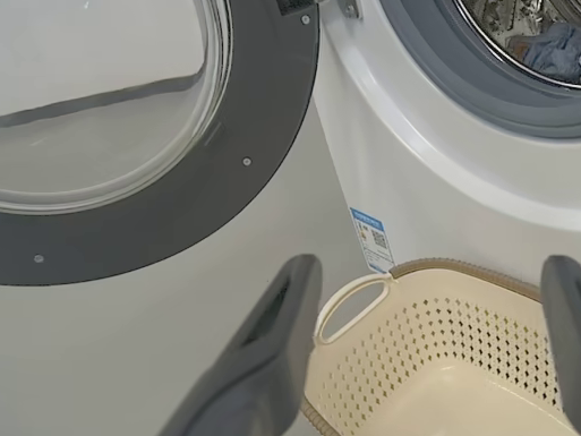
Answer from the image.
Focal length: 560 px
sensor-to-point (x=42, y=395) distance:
32 inches
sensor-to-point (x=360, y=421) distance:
23 inches
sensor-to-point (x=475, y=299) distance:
22 inches
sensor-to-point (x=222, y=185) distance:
22 inches
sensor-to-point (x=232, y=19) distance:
19 inches
